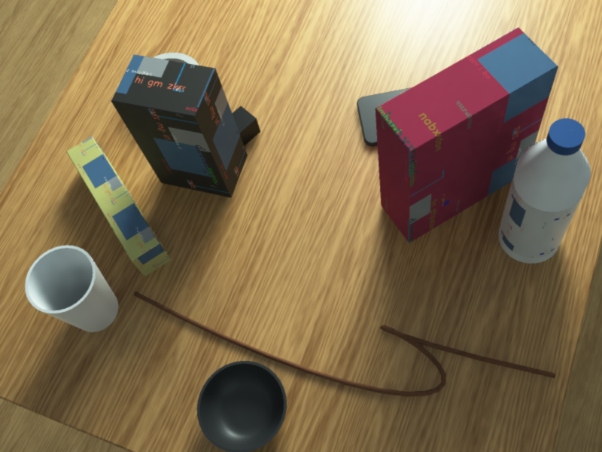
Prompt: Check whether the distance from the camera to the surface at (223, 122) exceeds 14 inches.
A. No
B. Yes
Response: B

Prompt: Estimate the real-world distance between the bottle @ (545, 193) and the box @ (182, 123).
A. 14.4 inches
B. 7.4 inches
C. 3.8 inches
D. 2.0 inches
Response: A

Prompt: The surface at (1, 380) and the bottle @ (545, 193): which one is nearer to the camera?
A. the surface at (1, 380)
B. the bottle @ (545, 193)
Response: B

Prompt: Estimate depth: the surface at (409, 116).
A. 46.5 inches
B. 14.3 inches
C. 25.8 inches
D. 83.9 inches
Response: C

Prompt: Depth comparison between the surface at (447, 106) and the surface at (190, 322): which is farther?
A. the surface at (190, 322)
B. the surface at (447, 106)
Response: A

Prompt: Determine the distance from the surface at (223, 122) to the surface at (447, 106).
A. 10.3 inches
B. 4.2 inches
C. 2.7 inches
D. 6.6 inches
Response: A

